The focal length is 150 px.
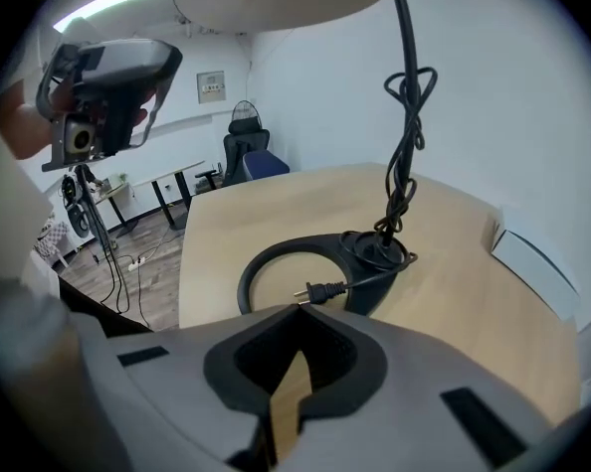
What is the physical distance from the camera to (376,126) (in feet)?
2.370

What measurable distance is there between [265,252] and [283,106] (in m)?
1.991

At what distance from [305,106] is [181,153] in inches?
90.12

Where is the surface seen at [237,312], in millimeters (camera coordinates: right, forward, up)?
(-67, 156, -87)

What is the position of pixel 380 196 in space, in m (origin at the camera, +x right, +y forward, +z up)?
(0.246, 0.392, 0.116)

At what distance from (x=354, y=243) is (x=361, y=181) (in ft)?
1.338

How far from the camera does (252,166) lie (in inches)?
35.78

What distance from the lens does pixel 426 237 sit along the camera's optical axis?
9.16 inches

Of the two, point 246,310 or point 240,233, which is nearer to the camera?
point 246,310

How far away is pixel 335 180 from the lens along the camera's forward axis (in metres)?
0.513

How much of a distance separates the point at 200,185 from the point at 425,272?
2.728 m

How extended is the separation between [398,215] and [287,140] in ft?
6.235

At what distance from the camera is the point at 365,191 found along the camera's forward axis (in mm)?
424

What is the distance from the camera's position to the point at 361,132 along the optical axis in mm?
829

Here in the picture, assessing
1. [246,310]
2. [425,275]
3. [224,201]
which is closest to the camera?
[246,310]

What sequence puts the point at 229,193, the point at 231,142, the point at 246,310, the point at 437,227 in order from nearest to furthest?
the point at 246,310, the point at 437,227, the point at 229,193, the point at 231,142

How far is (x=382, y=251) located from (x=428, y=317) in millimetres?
98

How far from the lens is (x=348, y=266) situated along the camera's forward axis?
0.176m

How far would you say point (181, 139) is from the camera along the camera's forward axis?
6.486ft

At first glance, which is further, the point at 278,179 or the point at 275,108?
the point at 275,108

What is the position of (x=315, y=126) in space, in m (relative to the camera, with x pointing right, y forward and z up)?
(0.173, 1.165, 0.984)

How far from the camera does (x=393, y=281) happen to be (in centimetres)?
15.2

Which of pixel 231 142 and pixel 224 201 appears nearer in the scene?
pixel 224 201
